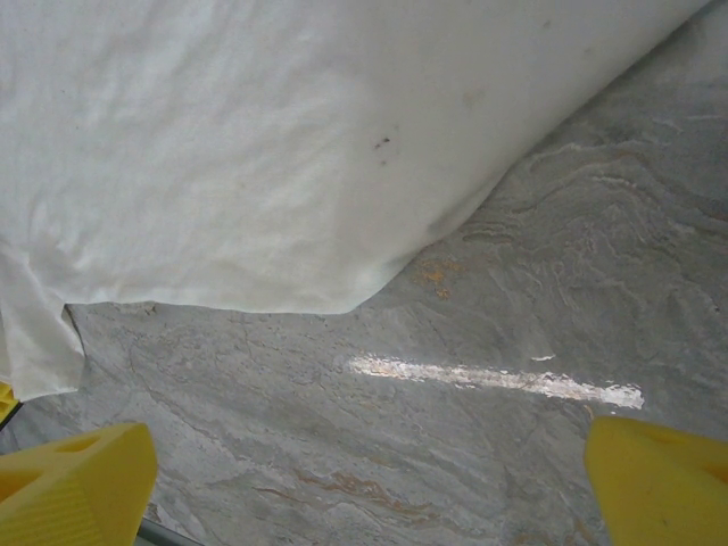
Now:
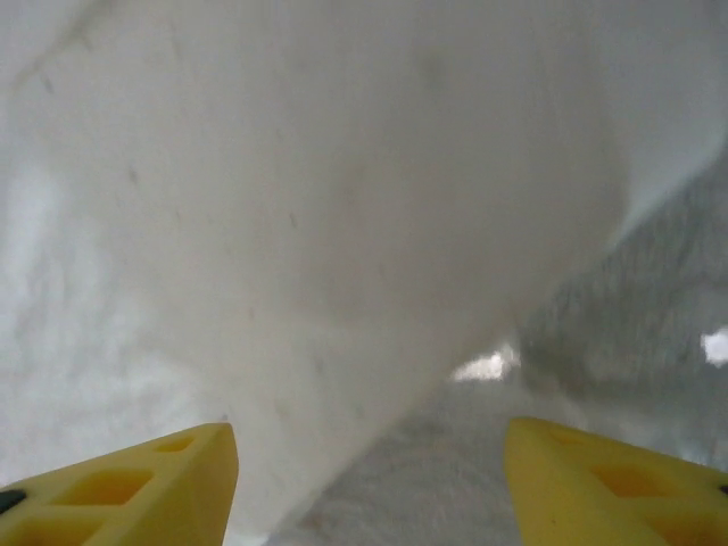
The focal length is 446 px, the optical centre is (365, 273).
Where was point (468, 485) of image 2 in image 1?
[639, 199]
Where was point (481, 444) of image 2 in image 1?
[672, 143]
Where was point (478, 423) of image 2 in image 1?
[677, 117]
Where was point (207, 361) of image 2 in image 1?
[387, 76]
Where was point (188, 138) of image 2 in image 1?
out of view
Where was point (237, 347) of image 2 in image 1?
[427, 56]
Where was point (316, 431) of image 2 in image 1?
[483, 151]
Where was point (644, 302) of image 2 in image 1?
out of view
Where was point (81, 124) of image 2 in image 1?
out of view
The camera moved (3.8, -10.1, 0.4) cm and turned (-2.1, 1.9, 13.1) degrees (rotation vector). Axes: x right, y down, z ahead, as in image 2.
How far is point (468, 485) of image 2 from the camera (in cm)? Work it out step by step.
In image 1: (639, 199)
Lens distortion: small
Corrected for the turn = (639, 199) rotated by (2.1, -1.9, -13.1) degrees = (596, 126)
Shift in y = 126 - 485 = -359 px
Pixels from centre = 126 - 273 = -147 px
Depth = (focal length * move down - pixels from centre * move ahead) / shift = (446 * (-10.1) - (-147) * 0.4) / (-359) = (-4504.6 - (-58.8)) / (-359) = -4445.8 / (-359) = 12.4 cm
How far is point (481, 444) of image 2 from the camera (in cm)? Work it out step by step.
In image 1: (672, 143)
Lens distortion: small
Corrected for the turn = (672, 143) rotated by (2.1, -1.9, -13.1) degrees = (616, 64)
Shift in y = 64 - 444 = -380 px
Pixels from centre = 64 - 273 = -209 px
Depth = (focal length * move down - pixels from centre * move ahead) / shift = (446 * (-10.1) - (-209) * 0.4) / (-380) = (-4504.6 - (-83.6)) / (-380) = -4421 / (-380) = 11.6 cm
